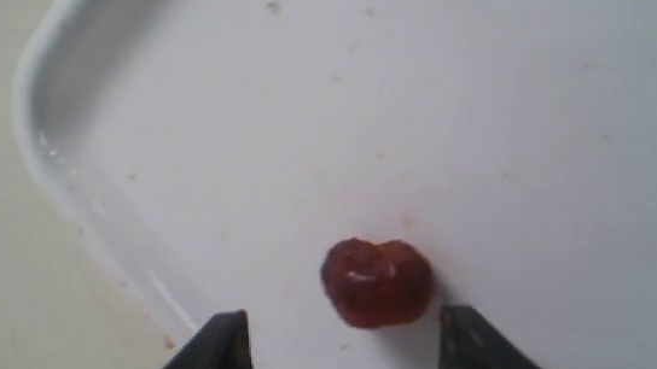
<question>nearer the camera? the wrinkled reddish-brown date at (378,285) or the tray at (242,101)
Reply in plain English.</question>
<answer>I'd say the wrinkled reddish-brown date.</answer>
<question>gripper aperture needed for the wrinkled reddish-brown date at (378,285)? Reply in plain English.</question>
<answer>It's about 2.4 cm across.</answer>
